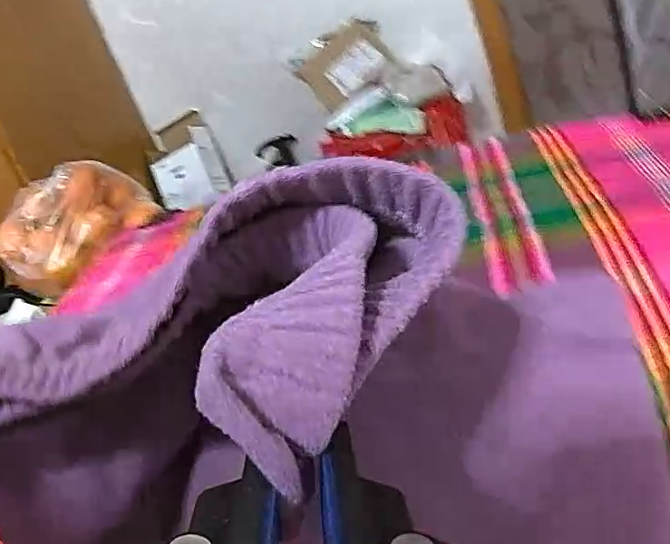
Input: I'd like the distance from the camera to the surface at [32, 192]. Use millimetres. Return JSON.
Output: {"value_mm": 881}
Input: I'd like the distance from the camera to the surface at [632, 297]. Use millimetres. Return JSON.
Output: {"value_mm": 296}
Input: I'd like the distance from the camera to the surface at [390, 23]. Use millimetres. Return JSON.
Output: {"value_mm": 1284}
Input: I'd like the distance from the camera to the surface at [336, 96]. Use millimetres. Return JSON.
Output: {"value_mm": 1244}
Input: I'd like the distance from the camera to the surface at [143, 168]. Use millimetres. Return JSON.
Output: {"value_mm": 1459}
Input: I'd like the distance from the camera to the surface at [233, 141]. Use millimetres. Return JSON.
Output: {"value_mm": 1515}
